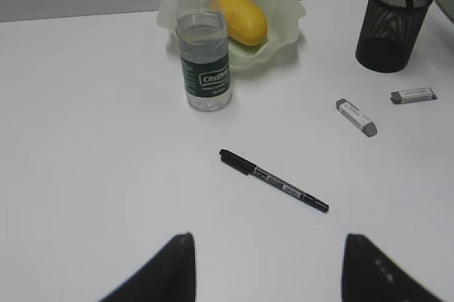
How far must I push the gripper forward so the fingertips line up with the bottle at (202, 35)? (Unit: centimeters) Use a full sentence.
To be level with the bottle at (202, 35), the gripper must still advance 35.3 cm.
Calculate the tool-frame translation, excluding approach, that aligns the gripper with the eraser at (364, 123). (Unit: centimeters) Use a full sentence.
Aligning the claw with the eraser at (364, 123) in gripper coordinates takes 12.6 cm to the right and 6.7 cm down.
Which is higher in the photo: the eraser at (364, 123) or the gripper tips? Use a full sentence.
In the photo, the eraser at (364, 123) appears higher than the gripper tips.
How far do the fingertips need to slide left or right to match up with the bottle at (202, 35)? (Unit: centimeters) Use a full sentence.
Relative to the jaws, the side-to-side position of the bottle at (202, 35) is 6.6 cm to the left.
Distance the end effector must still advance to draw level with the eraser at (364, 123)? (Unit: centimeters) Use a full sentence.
The axial distance from the jaws to the eraser at (364, 123) is 37.4 cm.
